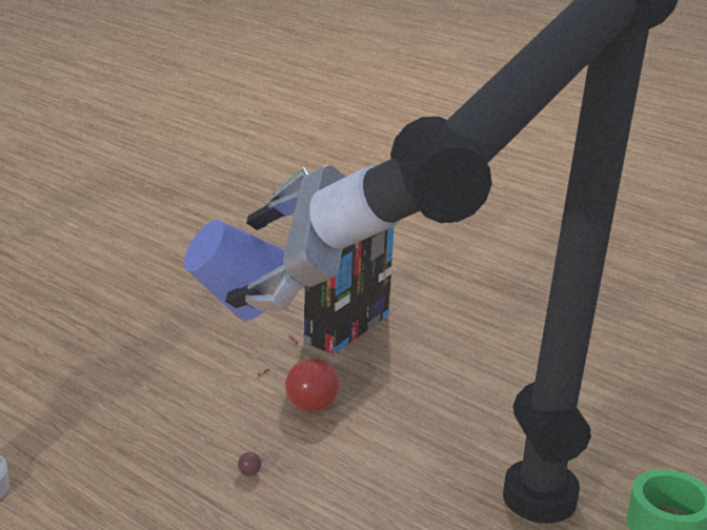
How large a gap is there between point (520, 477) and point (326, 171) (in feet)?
1.756

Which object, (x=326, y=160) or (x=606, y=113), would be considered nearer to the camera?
(x=606, y=113)

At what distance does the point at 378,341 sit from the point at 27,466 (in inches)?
22.89

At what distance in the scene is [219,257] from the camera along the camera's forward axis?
1.127 m

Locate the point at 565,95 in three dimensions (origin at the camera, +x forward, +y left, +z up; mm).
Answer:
(2868, -554, 444)

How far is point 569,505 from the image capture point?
1.375 metres

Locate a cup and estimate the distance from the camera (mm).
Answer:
(230, 262), 1133 mm

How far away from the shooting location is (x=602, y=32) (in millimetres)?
1056

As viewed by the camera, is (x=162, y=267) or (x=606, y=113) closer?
(x=606, y=113)

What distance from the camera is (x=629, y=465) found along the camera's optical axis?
1.492 m

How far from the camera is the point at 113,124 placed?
2564 millimetres

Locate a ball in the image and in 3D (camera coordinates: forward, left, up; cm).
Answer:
(249, 464), at (142.3, 13.5, -25.9)

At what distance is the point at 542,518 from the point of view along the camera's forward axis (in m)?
1.373

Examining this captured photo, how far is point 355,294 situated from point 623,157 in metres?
0.623

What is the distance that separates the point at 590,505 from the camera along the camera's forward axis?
1.415 metres

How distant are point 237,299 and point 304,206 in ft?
0.403

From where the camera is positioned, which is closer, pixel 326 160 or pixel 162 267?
pixel 162 267

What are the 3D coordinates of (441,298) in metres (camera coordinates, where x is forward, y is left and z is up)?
(1.884, -0.151, -0.057)

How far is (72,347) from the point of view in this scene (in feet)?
5.581
